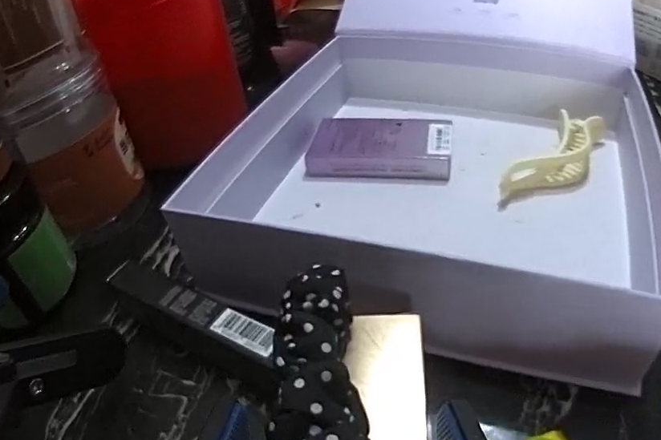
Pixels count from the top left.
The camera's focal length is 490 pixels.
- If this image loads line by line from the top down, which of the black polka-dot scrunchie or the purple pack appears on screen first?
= the purple pack
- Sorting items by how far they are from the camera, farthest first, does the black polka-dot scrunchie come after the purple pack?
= yes
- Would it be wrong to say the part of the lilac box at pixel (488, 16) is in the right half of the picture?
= no
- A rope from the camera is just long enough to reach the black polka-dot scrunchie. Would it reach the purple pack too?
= no
